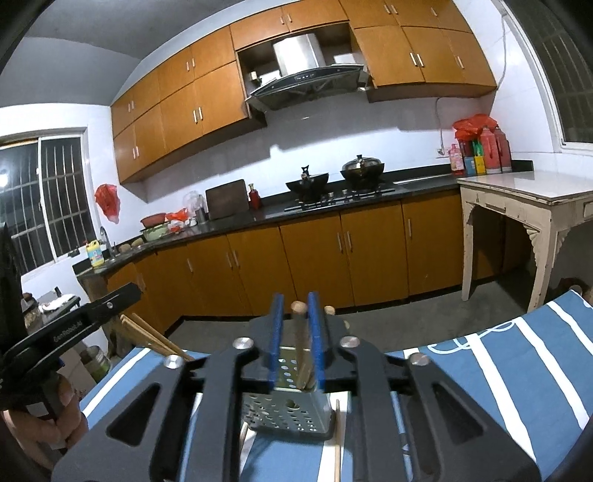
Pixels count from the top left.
- estimated 3D distance, the point at (439, 300) to the point at (247, 95): 2.0 meters
- measured distance the point at (211, 326) to the point at (163, 224): 1.1 meters
- the point at (247, 95) z-depth: 1.4 meters
- the point at (318, 192) distance from viewpoint: 1.5 meters
- farther one between the point at (378, 98) and the point at (211, 326): The point at (211, 326)
- straight-line distance the point at (216, 108) to the point at (378, 98): 1.3 meters
- the point at (216, 108) z-depth: 1.5 meters
- the point at (439, 300) depth from viewpoint: 1.3 meters
